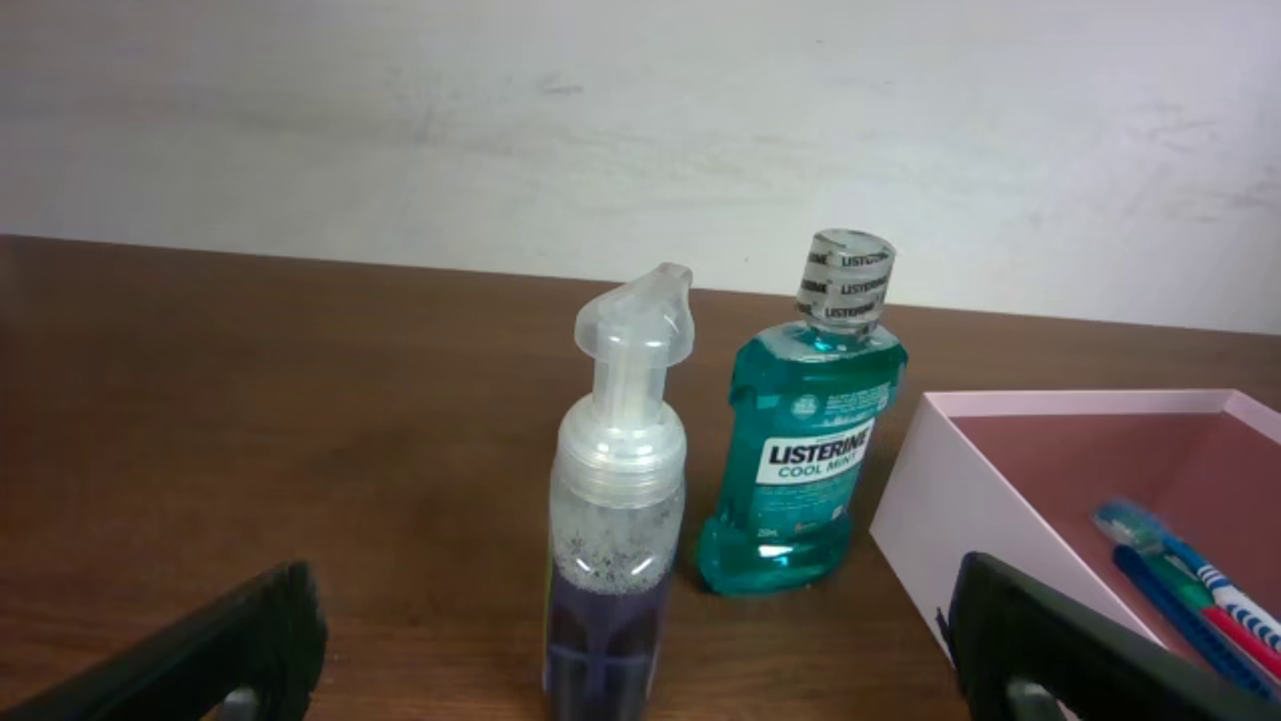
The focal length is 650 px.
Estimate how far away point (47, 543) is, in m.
0.299
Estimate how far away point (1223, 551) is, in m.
0.350
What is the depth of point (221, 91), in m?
0.530
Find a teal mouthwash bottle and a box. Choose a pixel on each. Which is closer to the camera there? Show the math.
Teal mouthwash bottle: pixel (821, 363), depth ≈ 24.6 cm
Box: pixel (1021, 457), depth ≈ 33.0 cm
Compare the depths: 24.6 < 33.0
Answer: teal mouthwash bottle
